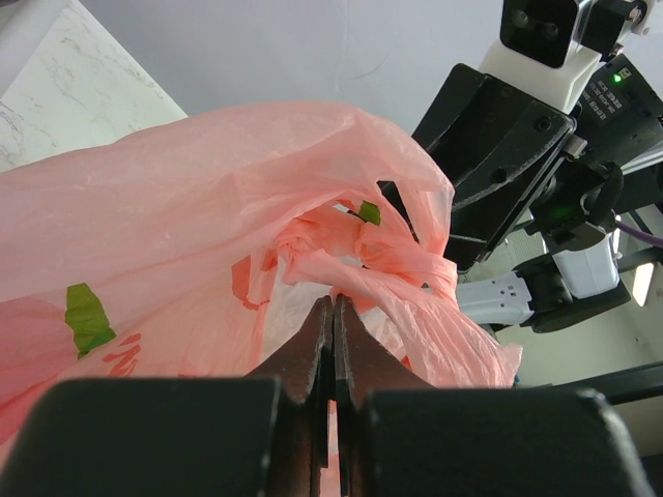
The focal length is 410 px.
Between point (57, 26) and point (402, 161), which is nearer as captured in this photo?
point (402, 161)

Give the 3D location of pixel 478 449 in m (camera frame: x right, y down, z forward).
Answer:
(0.011, 0.015, 0.030)

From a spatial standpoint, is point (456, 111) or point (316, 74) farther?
point (316, 74)

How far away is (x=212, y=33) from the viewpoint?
533 millimetres

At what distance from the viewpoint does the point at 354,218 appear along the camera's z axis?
0.16 m

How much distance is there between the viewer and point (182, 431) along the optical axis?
0.03 metres

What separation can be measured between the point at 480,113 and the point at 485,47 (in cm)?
40.9

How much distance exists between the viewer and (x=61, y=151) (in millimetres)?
343

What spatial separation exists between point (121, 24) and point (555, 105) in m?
0.53

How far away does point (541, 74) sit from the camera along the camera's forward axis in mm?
209

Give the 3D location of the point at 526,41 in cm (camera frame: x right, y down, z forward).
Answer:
(9.9, -10.8, 20.9)

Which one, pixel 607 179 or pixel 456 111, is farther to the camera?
pixel 607 179

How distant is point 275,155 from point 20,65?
172 millimetres

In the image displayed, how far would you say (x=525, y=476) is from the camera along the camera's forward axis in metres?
0.03

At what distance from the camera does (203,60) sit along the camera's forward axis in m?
0.56

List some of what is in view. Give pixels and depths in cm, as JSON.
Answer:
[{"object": "knot", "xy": [357, 247], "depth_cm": 15.7}]

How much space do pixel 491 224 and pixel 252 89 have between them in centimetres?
48.3

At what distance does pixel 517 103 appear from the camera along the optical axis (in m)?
0.21
